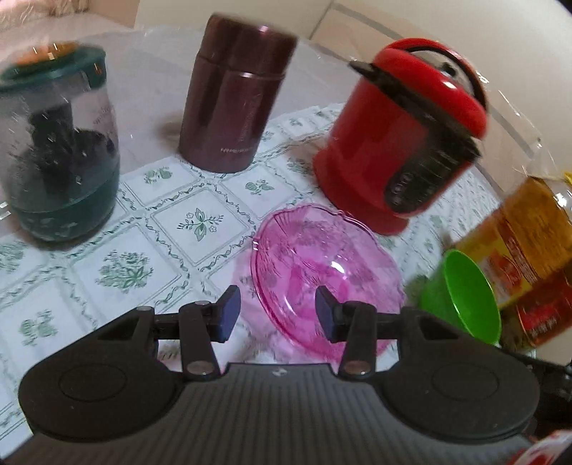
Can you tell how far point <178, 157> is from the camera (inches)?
12.9
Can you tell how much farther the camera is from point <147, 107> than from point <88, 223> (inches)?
7.0
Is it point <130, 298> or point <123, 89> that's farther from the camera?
point <123, 89>
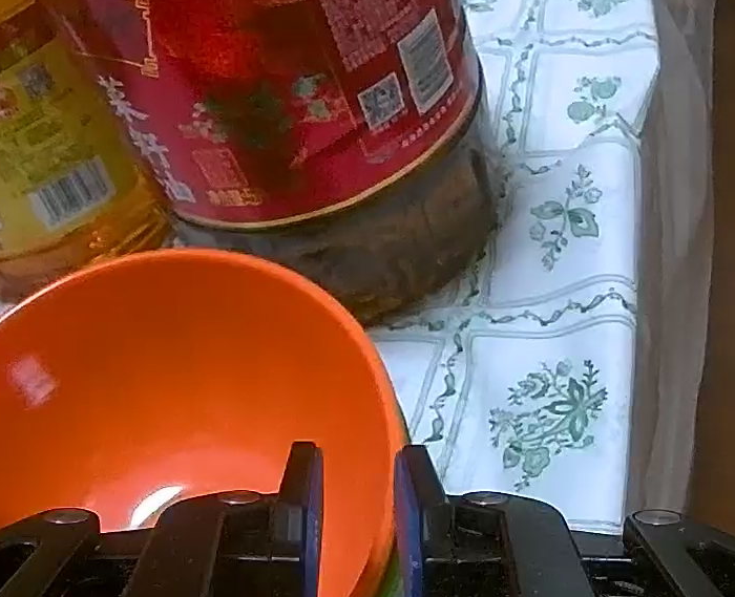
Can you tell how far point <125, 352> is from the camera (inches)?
8.7
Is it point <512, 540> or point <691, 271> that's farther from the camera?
point <691, 271>
